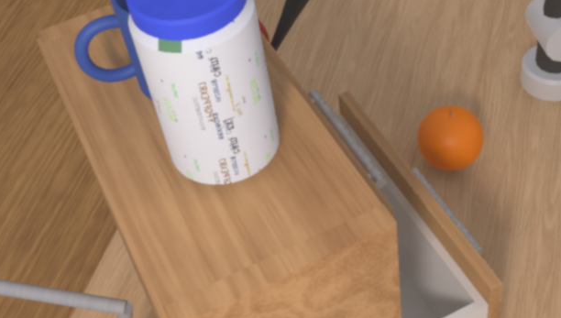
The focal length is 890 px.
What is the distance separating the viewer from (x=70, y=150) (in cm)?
213.5

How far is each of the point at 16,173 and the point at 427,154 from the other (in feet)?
4.431

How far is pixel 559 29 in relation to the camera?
100.6 centimetres

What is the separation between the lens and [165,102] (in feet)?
1.807

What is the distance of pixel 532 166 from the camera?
1.025 meters

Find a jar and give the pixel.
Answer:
(204, 65)

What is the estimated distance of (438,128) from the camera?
0.994 m

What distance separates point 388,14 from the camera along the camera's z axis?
1.242 m

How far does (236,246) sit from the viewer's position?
1.862ft

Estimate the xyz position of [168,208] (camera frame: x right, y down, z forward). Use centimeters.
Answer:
(-7.5, 3.3, 59.6)

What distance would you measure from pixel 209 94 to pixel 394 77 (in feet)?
2.136

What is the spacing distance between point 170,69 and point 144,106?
149 millimetres

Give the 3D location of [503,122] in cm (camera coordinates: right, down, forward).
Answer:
(27.3, -4.5, 107.7)

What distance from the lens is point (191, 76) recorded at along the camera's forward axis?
0.524 m

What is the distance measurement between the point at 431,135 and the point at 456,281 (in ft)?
0.831
